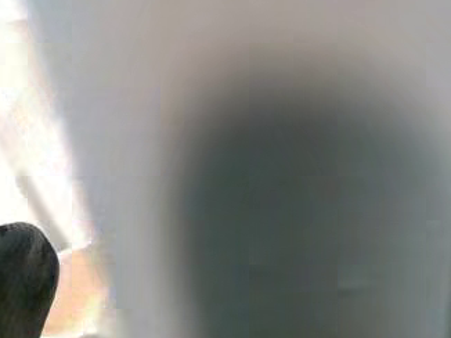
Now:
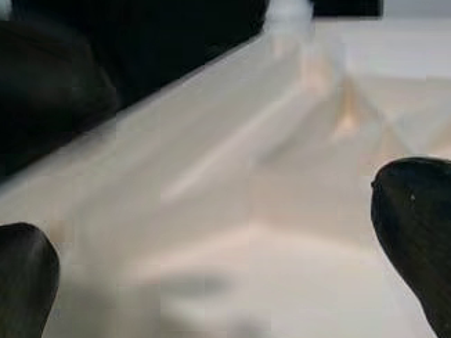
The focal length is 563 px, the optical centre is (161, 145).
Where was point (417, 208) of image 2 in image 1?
on the gripper
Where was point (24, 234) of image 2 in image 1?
on the gripper
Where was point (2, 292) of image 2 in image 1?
on the gripper
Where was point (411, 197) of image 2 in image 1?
on the gripper
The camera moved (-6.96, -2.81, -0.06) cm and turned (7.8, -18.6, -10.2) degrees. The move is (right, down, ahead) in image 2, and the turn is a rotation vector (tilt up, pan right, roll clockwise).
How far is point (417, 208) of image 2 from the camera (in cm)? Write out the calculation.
In image 1: it moves with the camera, so can't triangulate
Depth by eye: about 8.6 cm
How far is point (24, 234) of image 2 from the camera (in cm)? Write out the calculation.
In image 1: it moves with the camera, so can't triangulate
Depth by eye: about 9.4 cm
